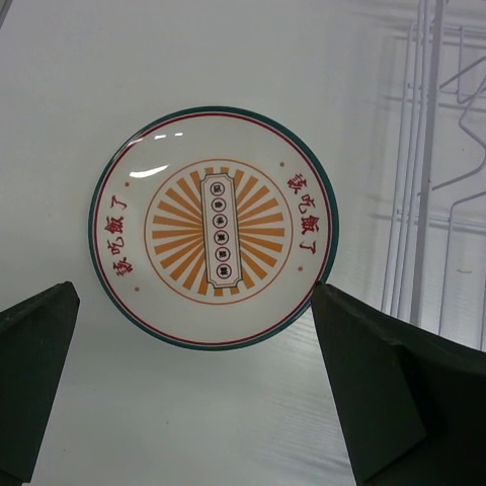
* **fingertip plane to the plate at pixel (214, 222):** 0.148 m
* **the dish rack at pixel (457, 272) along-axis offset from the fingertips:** 0.105 m
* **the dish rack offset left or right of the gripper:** right: 0.210 m
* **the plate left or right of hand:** right
